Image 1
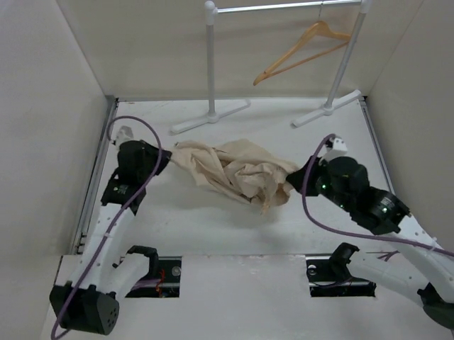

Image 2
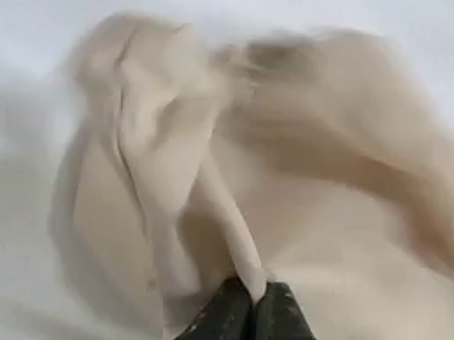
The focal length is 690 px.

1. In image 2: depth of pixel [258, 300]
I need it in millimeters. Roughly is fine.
129
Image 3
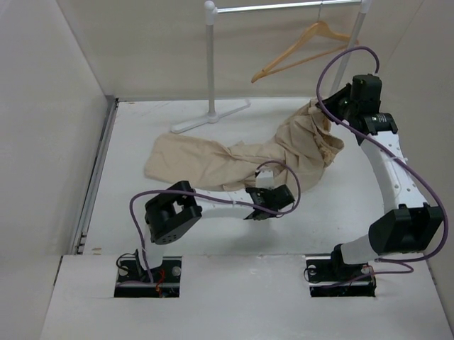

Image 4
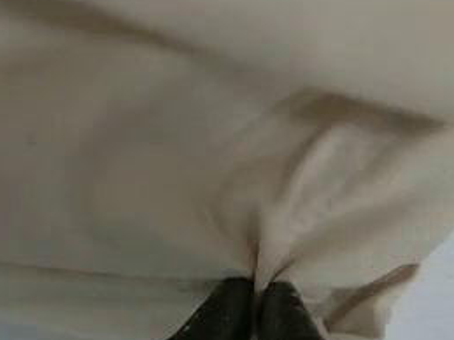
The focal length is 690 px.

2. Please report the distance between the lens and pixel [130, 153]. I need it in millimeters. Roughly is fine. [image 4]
146
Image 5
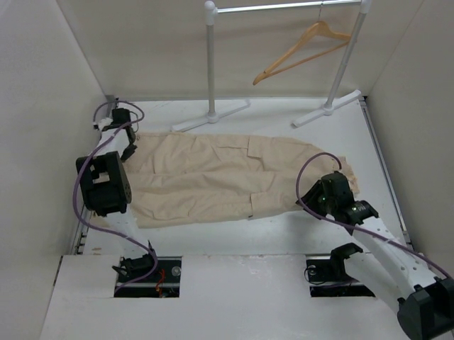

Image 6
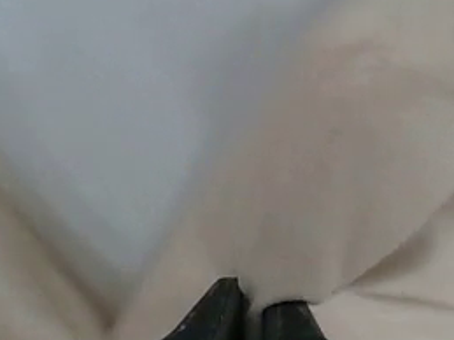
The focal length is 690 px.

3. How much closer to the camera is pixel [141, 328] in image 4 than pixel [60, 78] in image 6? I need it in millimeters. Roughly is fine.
37
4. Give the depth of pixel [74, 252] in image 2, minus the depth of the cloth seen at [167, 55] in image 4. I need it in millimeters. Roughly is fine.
188
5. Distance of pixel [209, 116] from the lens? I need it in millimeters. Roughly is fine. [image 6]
187
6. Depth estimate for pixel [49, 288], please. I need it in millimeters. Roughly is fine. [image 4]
153
